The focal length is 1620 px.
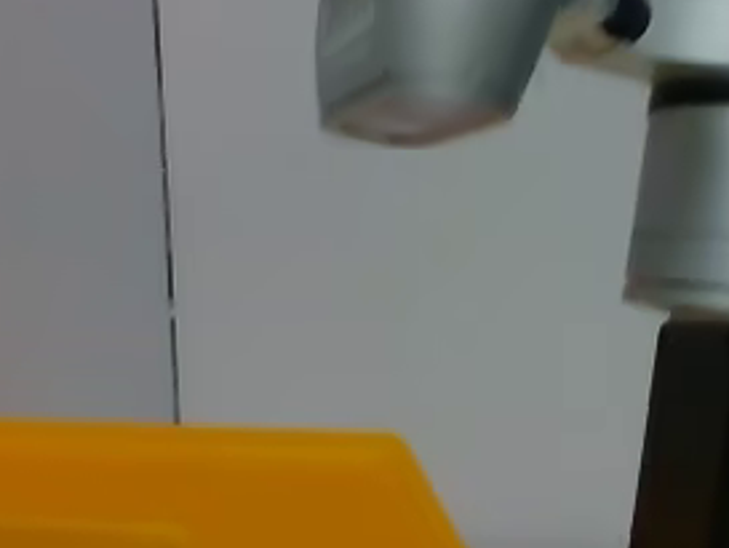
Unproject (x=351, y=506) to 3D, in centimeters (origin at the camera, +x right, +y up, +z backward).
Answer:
(-0.4, -7.8, -54.7)

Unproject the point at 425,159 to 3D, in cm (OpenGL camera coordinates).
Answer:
(3.2, 5.9, -83.5)

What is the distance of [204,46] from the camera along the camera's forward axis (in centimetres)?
87.5

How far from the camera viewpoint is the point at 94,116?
2.707ft

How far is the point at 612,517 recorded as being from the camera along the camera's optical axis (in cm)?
81.1

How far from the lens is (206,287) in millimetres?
884

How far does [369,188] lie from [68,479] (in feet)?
0.985

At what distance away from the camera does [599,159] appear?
805 mm

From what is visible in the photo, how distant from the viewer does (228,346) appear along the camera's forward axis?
0.883 metres

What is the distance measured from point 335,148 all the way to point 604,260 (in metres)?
0.155

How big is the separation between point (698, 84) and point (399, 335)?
19.61 inches

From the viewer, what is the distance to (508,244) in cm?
82.4

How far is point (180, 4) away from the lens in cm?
87.7

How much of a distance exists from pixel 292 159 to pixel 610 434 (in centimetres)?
22.1

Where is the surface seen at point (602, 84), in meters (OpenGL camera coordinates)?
(0.118, 0.094, -0.801)

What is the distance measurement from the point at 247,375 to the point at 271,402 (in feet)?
0.064

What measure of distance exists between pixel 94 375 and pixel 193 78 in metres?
0.172

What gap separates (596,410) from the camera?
0.812 m
